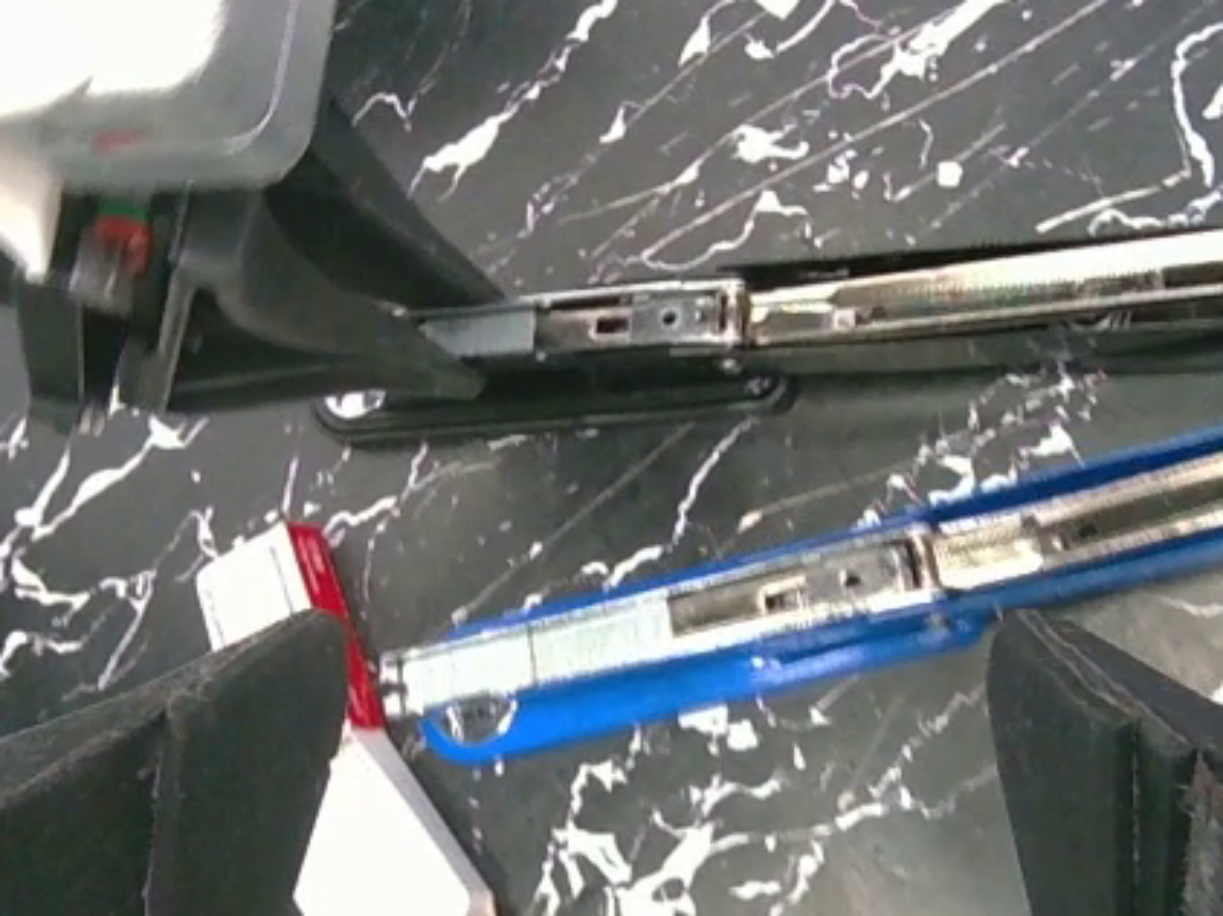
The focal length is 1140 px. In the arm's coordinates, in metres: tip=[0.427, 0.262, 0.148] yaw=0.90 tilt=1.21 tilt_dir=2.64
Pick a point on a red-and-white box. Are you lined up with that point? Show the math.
Red-and-white box: pixel (395, 905)
Going straight down, the gripper lands at: (910, 722)
Gap right in the image ≈ -0.137 m
Gap up in the image ≈ -0.042 m
Image right, in the arm's axes = (cos(yaw), sin(yaw)) = (cos(0.90), sin(0.90)) = (0.622, 0.783)
Image up, in the arm's axes = (-sin(yaw), cos(yaw)) = (-0.783, 0.622)
Move = gap right * image right + gap up * image up = -0.137 * (0.622, 0.783) + (-0.042) * (-0.783, 0.622) = (-0.052, -0.133) m
New position = tip + move = (0.427, 0.262) + (-0.052, -0.133) = (0.375, 0.129) m
Length of the move = sqrt((-0.052)^2 + (-0.133)^2) = 0.143 m
Lined up (within 0.02 m)? 0.143 >= 0.02, so no
